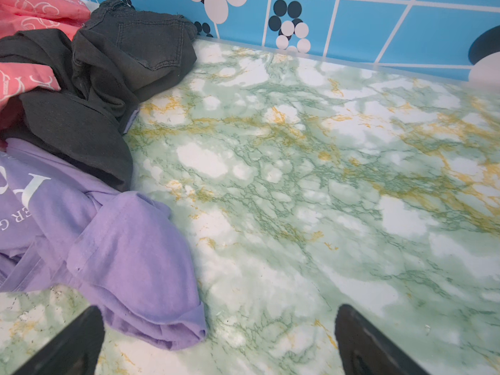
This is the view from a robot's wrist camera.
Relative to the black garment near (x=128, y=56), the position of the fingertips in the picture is lower.
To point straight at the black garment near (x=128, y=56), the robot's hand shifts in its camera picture up.
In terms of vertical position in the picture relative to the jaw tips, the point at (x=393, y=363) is further down.
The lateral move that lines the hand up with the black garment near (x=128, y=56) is 12.9 cm to the left.
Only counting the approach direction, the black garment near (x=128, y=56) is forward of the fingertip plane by 34.1 cm.
